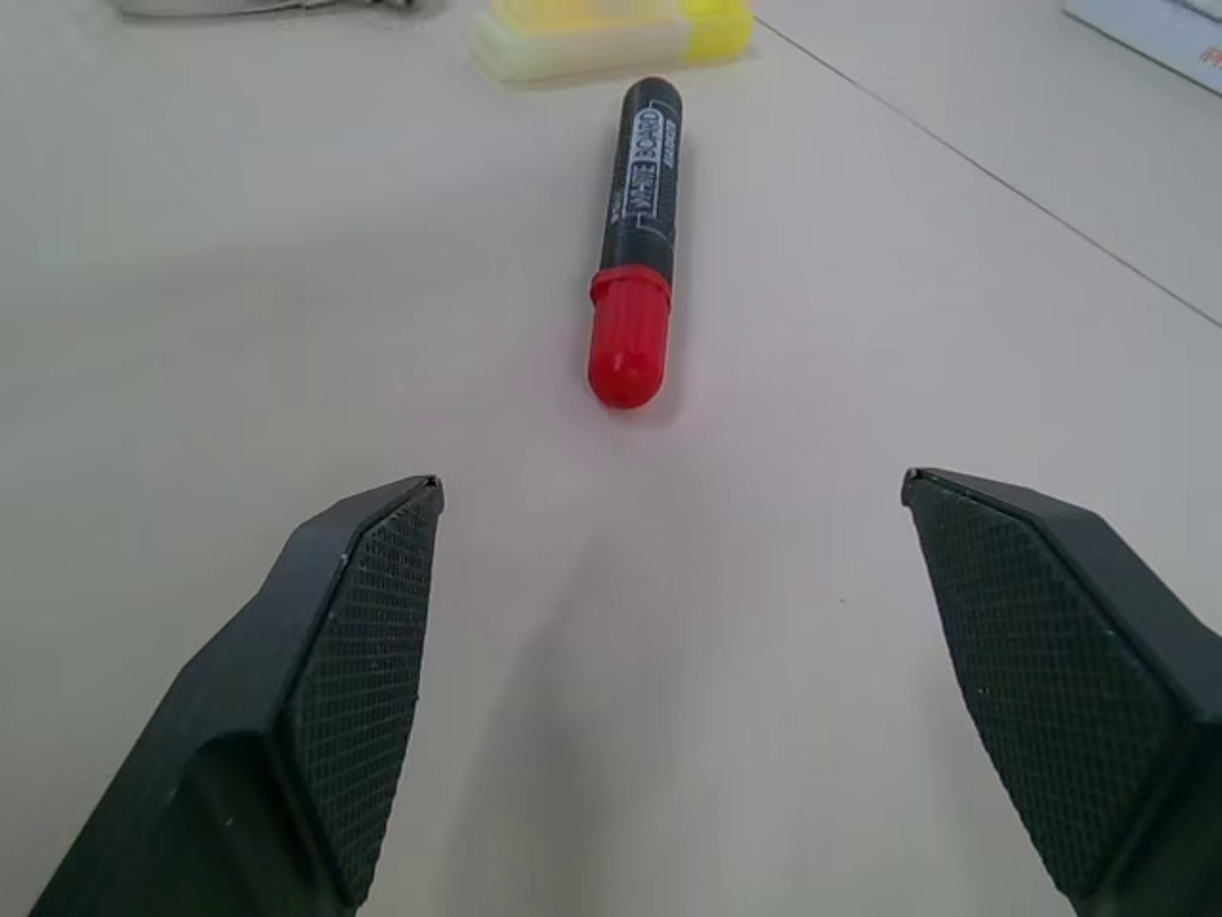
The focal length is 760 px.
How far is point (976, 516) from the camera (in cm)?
8.4
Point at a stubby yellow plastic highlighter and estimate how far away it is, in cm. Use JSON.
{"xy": [527, 39], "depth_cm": 23.3}
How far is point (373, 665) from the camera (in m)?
0.074
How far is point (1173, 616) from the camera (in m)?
0.063
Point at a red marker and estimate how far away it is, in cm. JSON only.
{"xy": [631, 291], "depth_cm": 16.7}
